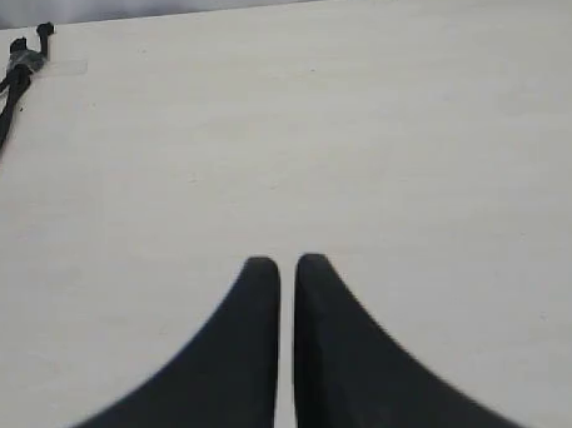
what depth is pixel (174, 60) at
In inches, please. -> Looks like 22.9 inches.
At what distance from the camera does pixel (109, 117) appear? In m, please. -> About 0.511 metres.
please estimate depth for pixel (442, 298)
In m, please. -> Somewhere near 0.347 metres.
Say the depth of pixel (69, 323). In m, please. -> 0.350 metres from the camera.
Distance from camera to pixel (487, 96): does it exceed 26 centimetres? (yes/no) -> yes
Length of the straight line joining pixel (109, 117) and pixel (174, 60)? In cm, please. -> Roughly 10.6 centimetres in a straight line.
